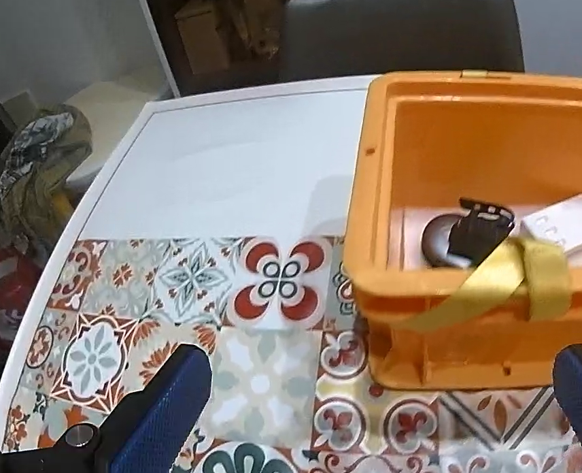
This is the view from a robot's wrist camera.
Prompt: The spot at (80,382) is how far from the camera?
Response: Approx. 0.359 metres.

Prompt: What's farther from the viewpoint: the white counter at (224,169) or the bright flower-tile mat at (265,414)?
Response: The white counter.

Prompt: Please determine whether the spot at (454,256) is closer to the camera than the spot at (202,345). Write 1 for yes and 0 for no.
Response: 1

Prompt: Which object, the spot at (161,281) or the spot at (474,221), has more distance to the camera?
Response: The spot at (161,281).

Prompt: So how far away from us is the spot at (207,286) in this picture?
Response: Approx. 0.396 metres.

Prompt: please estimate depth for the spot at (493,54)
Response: Approx. 0.542 metres.

